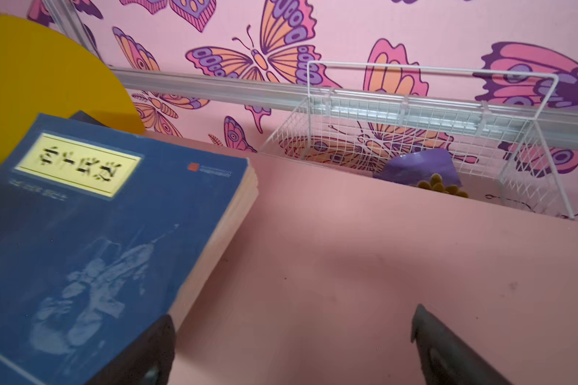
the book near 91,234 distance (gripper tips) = 126 millimetres.
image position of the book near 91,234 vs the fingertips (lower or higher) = Higher.
